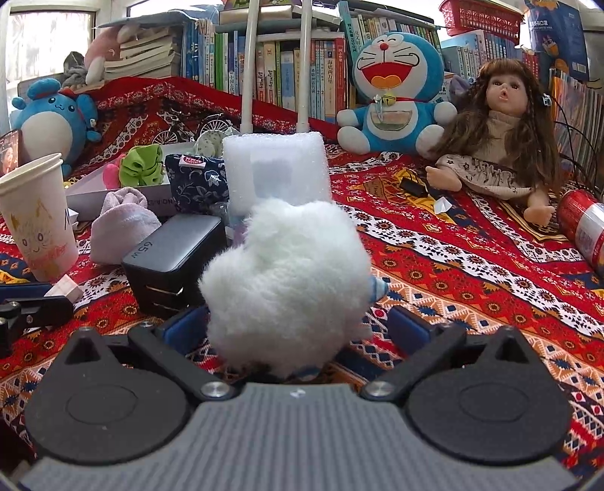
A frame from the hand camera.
(1) Is the distance from the camera to pixel (137, 333) greater than the distance to pixel (239, 14)? Return JSON.
Solution: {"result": false}
(2) Estimate the camera's range to pixel (250, 269). I need it in cm. Return JSON.
Solution: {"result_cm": 12.3}
(3) Identify whichever of pixel (355, 299) and pixel (379, 106) lies farther from the camera. Return JSON.
Solution: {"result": "pixel (379, 106)"}
(4) If you stretched a string from pixel (379, 106) straight to pixel (239, 14), how long would it be (cm)? Return JSON.
Solution: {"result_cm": 37.7}
(5) Please tell me the depth of pixel (216, 190) as seen from the camera. I need it in cm. Return JSON.
Solution: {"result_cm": 20.5}
